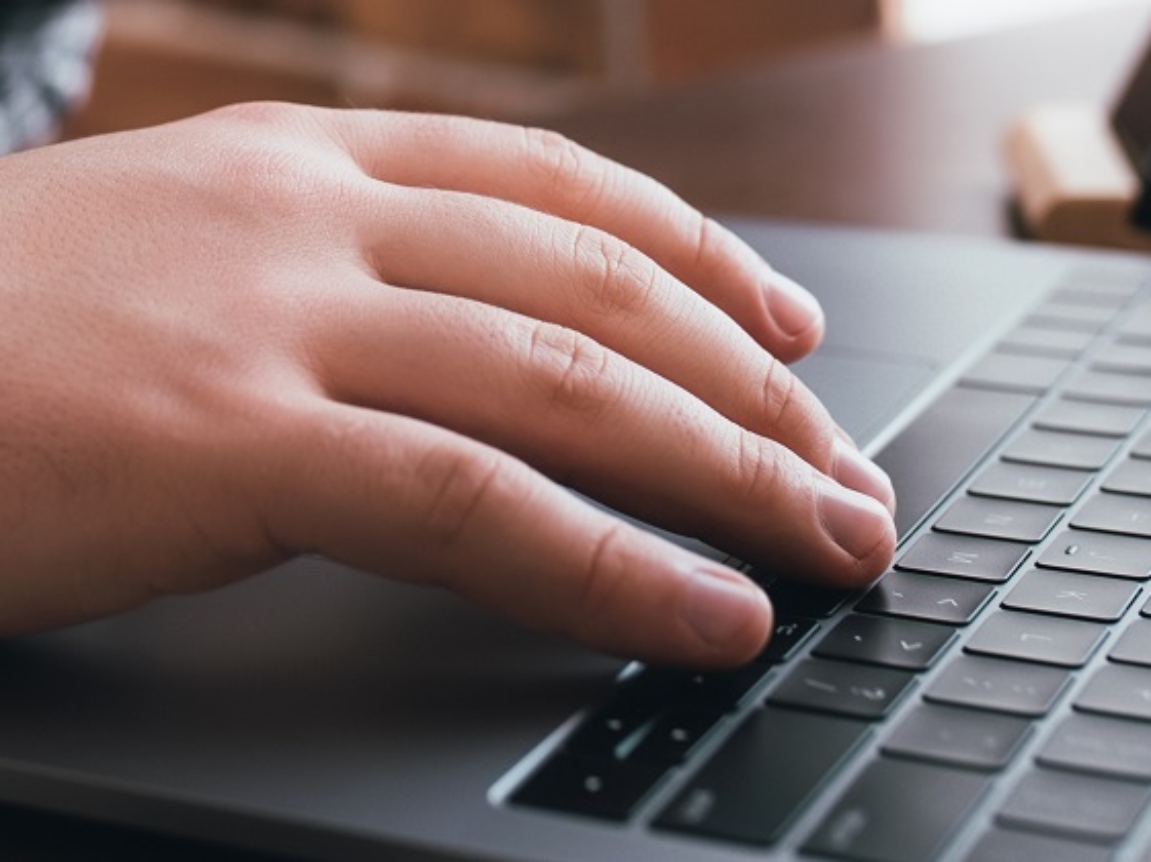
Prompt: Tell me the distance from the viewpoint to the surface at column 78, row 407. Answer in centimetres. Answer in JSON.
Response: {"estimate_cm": 43.7}

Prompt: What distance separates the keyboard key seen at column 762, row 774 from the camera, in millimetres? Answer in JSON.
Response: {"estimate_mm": 392}

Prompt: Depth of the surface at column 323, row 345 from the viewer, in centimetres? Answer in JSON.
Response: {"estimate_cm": 45.5}

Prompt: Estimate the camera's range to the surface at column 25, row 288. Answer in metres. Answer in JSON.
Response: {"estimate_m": 0.454}

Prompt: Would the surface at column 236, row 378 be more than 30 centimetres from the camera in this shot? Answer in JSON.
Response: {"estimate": true}

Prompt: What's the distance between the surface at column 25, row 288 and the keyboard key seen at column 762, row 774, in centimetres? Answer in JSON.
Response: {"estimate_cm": 13.6}

